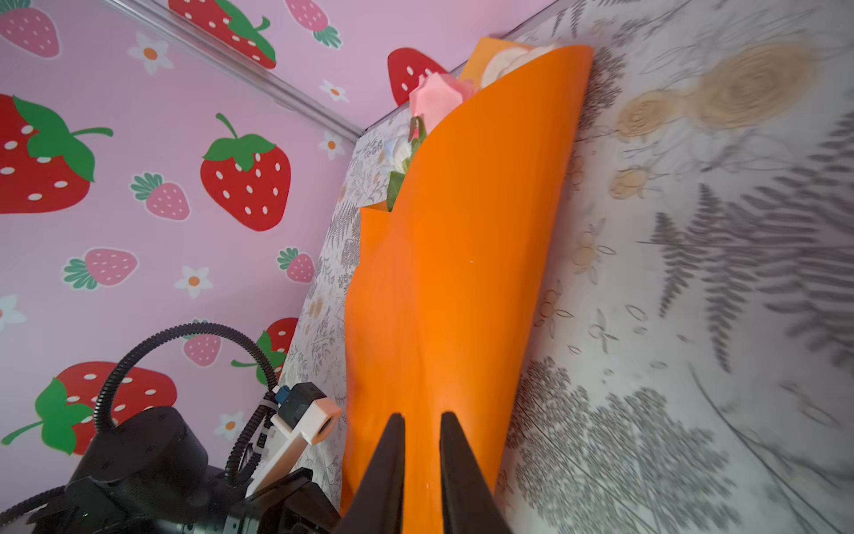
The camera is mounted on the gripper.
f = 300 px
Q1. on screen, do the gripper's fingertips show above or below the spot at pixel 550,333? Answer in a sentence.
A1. The gripper's fingertips appear below the spot at pixel 550,333 in the image.

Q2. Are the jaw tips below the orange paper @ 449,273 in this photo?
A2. Yes.

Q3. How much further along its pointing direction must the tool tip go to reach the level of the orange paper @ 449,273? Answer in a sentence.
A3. The orange paper @ 449,273 is 9.8 cm ahead.

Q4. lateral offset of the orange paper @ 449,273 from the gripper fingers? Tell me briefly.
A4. 1.8 cm right, roughly.

